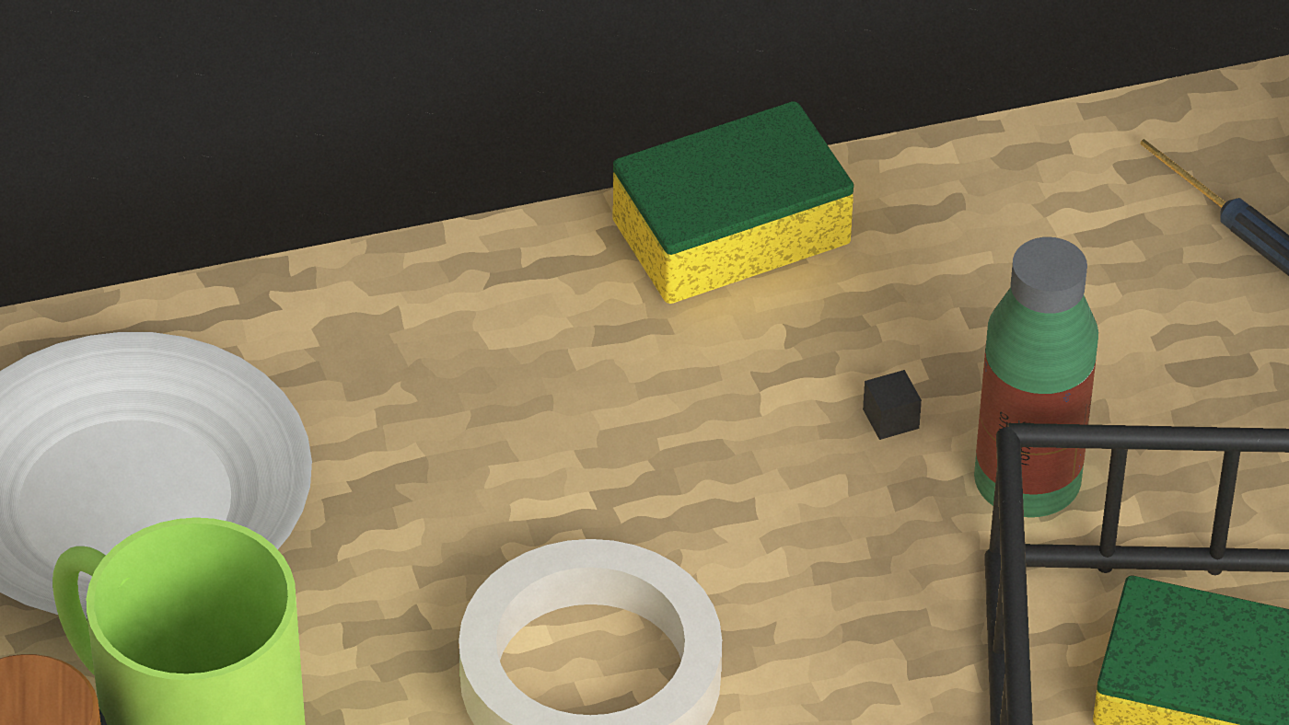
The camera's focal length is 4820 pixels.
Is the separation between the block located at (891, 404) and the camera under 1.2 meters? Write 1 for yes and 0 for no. 0
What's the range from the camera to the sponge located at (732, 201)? approximately 2.08 meters
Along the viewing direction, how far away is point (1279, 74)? approximately 2.19 meters
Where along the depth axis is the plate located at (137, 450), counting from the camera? approximately 2.03 meters
